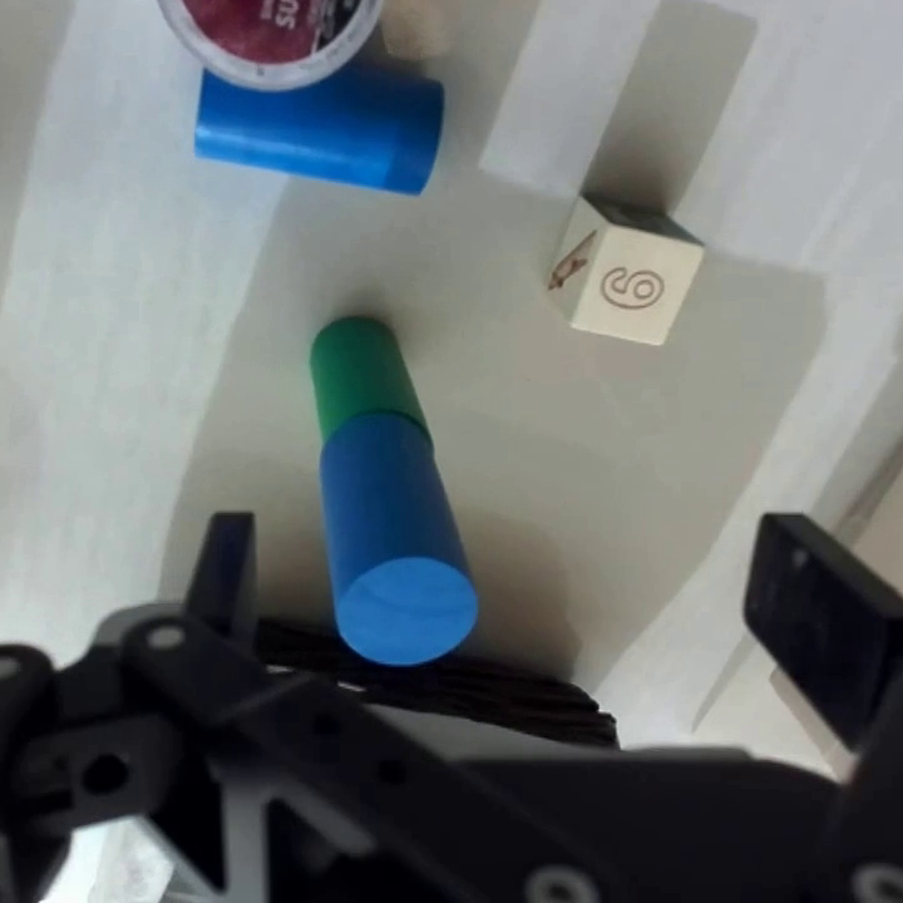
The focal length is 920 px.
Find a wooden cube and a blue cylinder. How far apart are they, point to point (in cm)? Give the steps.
Wooden cube: at (623, 274), depth ≈ 24.8 cm
Blue cylinder: at (400, 572), depth ≈ 18.0 cm
Gap in the image plane ≈ 9.7 cm
Depth gap = 24.8 - 18.0 = 6.8 cm
Distance = √(gap in the image plane² + depth gap²) = √(9.7² + 6.8²) = 11.8 cm
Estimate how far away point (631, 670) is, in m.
0.365
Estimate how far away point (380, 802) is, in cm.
8.1
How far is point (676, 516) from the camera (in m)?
0.328
